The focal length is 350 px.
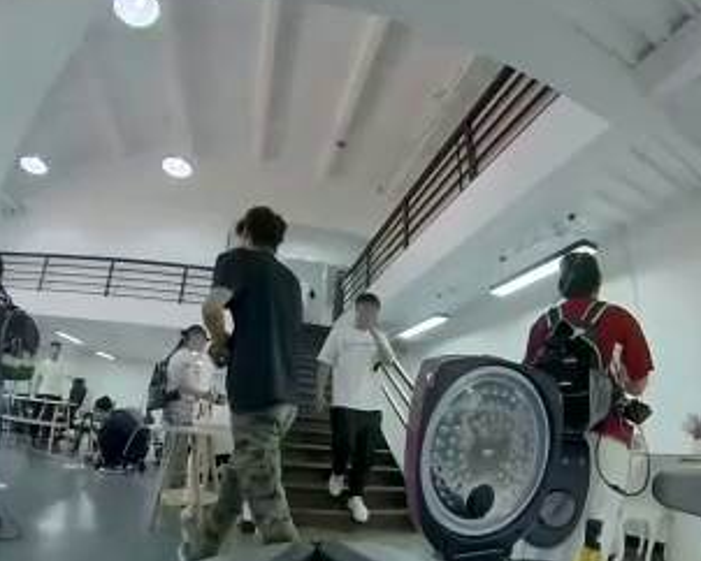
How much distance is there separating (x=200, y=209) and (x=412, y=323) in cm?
415.4

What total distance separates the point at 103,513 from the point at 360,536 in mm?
1944

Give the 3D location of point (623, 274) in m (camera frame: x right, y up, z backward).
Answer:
(2.279, 0.156, -2.652)

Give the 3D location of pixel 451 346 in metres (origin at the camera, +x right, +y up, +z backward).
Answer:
(1.387, -0.861, -4.678)

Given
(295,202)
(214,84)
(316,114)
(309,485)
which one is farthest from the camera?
(295,202)

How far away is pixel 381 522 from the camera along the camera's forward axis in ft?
7.580

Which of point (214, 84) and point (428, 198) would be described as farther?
point (214, 84)

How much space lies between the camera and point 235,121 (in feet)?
18.023

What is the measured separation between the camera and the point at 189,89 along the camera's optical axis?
4.721 meters

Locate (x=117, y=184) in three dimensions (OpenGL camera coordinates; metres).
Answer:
(-4.033, 1.905, -5.566)

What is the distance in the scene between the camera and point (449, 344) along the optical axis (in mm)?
4721

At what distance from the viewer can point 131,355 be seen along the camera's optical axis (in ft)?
16.944

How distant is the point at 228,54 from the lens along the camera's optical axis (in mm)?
4378

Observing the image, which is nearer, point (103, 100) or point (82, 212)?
point (103, 100)

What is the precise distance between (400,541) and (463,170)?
3.184 meters

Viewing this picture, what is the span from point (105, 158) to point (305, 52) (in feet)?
12.645

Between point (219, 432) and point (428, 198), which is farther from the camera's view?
point (428, 198)

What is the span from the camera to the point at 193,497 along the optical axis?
1764 millimetres

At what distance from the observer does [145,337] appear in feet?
17.146

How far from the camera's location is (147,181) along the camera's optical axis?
5762mm

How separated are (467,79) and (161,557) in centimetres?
608.9

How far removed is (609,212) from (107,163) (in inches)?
282.79

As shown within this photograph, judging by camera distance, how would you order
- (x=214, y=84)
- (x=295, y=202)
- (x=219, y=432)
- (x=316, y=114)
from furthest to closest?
(x=295, y=202)
(x=316, y=114)
(x=214, y=84)
(x=219, y=432)
